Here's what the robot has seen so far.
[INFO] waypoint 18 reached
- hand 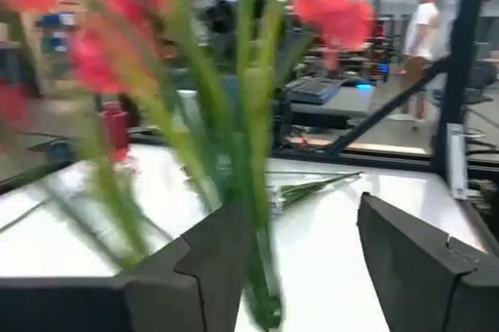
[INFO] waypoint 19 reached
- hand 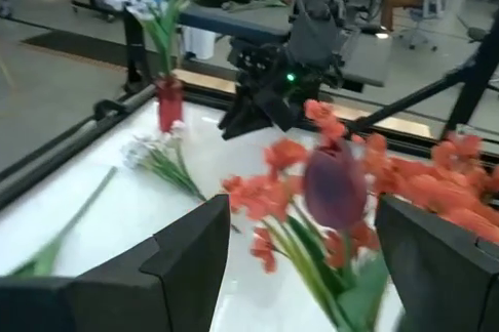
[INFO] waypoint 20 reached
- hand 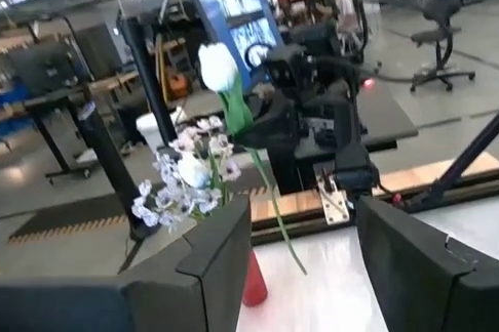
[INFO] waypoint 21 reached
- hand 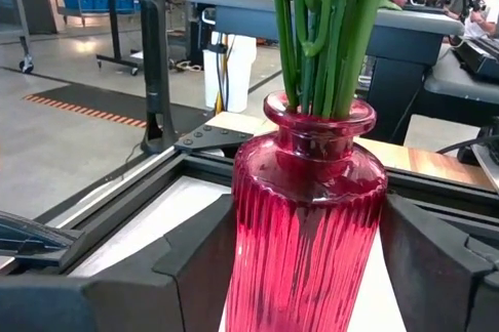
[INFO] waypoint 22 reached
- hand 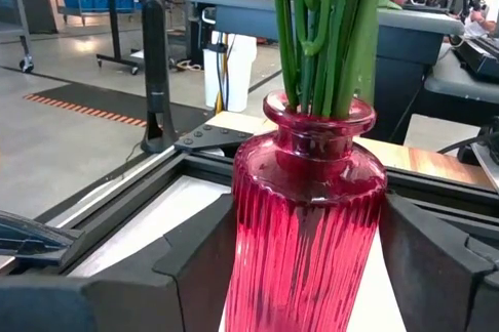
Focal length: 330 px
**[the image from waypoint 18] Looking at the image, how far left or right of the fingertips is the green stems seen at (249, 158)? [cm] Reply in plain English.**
For the fingers to line up with the green stems seen at (249, 158), the hand should shift 1.8 centimetres to the left.

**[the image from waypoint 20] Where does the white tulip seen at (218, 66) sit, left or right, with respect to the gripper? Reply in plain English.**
In the photo, the white tulip seen at (218, 66) is found to the left of the gripper.

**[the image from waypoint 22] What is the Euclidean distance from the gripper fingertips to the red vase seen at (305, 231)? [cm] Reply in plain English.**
The gap between the jaw tips and the red vase seen at (305, 231) is about 1.4 centimetres.

